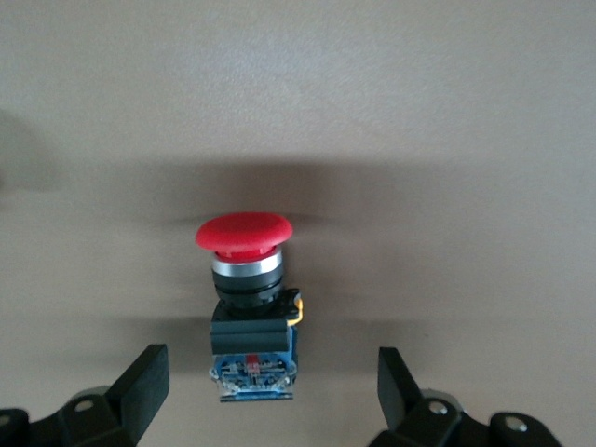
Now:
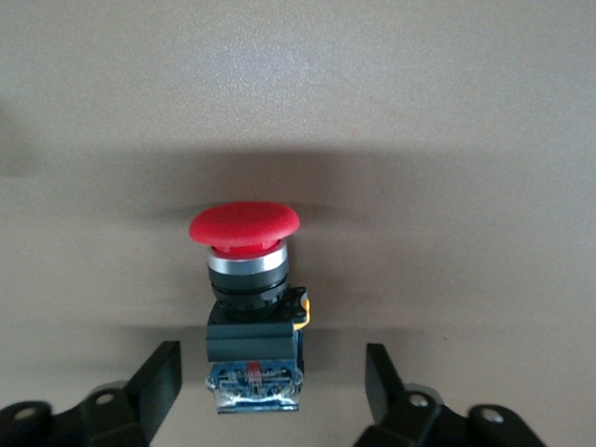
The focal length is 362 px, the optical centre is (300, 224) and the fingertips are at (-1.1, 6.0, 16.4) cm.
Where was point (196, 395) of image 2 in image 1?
[200, 385]
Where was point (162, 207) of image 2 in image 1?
[171, 217]
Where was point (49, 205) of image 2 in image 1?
[69, 216]
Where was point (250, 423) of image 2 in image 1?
[251, 410]
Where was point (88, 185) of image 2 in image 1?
[105, 198]
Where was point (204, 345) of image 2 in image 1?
[208, 339]
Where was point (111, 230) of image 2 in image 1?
[124, 238]
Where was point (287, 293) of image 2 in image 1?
[282, 294]
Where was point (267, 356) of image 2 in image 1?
[264, 349]
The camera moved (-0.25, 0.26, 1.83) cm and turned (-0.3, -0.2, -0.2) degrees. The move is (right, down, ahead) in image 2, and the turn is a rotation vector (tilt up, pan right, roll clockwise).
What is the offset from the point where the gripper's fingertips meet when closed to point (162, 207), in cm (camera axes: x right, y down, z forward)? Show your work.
Same point in image 1: (171, 217)
Lens distortion: small
With the camera's turn undone = (171, 217) rotated by (0.3, 0.2, 0.2) degrees = (172, 215)
Parallax in x = 172 - 162 = 10 px
Pixels from centre = 172 - 300 = -128 px
Depth = (focal length · move right - pixels from centre · move ahead) / parallax = (362 · (-0.25) - (-128) · 1.83) / 10 = (-90.5 - (-234.24)) / 10 = 143.74 / 10 = 14.4 cm
Right of the camera = (x - centre x) · depth / focal length = (162 - 300) · 14.4 / 362 = -5.5 cm
Down from the camera = (y - centre y) · depth / focal length = (207 - 224) · 14.4 / 362 = -0.7 cm
Offset = (right, down, depth) - fingertips = (-5.5, -0.7, 14.4) - (-1.1, 6.0, 16.4) = (-4.4, -6.7, -2.0) cm
If I closed now, would that point be between the fingertips? no
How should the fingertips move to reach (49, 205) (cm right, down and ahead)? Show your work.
Same point in image 1: (69, 216)
Lens distortion: small
With the camera's turn undone = (69, 216) rotated by (0.3, 0.2, 0.2) degrees = (71, 213)
Parallax in x = 71 - 49 = 22 px
Pixels from centre = 71 - 300 = -229 px
Depth = (focal length · move right - pixels from centre · move ahead) / parallax = (362 · (-0.25) - (-229) · 1.83) / 22 = (-90.5 - (-419.07)) / 22 = 328.57 / 22 = 14.9 cm
Right of the camera ≈ -10.5 cm
Down from the camera ≈ -0.8 cm
Offset = (right, down, depth) - fingertips = (-10.5, -0.8, 14.9) - (-1.1, 6.0, 16.4) = (-9.4, -6.8, -1.5) cm
If I closed now, would that point be between the fingertips? no
